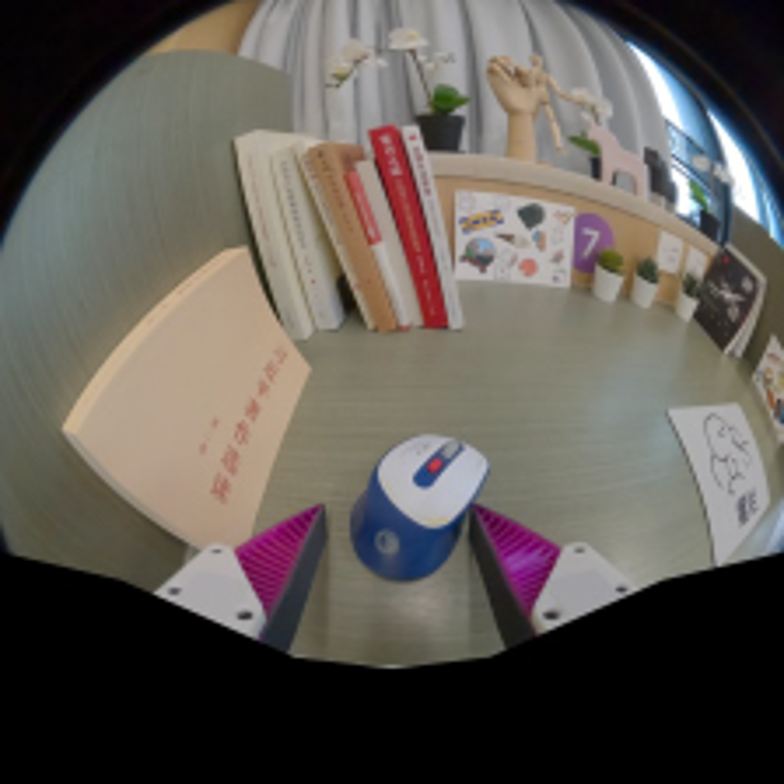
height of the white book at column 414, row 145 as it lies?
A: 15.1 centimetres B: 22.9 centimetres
B
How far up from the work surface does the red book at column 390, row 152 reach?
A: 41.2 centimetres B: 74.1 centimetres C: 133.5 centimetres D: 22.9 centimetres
D
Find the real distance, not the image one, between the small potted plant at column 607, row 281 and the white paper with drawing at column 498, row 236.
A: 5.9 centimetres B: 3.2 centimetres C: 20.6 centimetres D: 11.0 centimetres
C
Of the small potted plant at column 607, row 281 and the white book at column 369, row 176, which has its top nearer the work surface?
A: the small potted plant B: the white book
A
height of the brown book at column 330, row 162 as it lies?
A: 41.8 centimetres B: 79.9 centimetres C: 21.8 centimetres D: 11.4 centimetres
C
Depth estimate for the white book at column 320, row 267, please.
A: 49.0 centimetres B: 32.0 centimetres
B
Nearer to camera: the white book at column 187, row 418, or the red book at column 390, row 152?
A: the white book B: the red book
A
